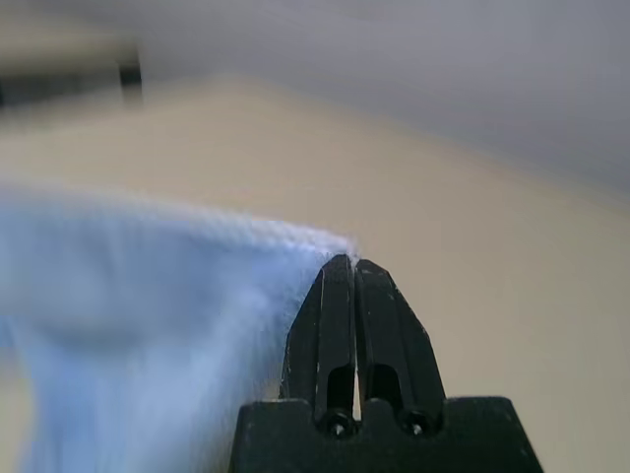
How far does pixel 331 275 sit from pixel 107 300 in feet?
0.493

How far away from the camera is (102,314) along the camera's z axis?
0.676ft

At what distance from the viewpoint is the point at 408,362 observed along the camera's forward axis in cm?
7.9

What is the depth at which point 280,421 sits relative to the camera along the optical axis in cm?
6.3

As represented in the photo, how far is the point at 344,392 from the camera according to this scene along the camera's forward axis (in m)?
0.079

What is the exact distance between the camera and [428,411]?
67 millimetres

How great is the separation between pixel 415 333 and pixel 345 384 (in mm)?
21

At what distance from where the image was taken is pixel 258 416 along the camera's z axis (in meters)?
0.064

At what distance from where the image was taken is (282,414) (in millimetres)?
64

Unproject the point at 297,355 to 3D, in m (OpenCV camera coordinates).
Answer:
(-0.002, 0.025, 0.083)

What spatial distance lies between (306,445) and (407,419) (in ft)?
0.061

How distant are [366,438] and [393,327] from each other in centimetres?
3.3

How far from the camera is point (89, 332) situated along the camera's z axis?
0.672 feet

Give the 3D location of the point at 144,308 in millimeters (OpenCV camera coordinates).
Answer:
(-87, 38, 205)

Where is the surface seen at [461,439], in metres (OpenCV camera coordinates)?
(0.023, 0.031, 0.059)

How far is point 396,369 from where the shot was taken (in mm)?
76

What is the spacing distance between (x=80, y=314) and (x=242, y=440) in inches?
7.26
